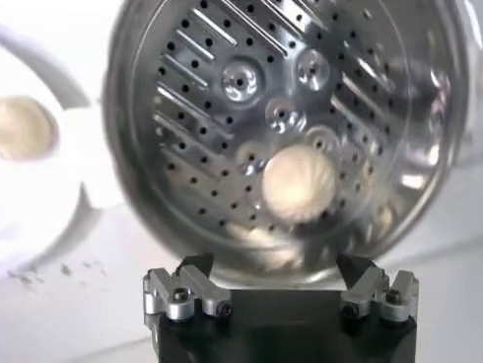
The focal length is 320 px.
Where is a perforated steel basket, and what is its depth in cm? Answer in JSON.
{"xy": [242, 78], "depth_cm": 31.5}
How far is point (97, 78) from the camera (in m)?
0.413
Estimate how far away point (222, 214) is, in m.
0.345
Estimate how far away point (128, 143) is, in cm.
25.3
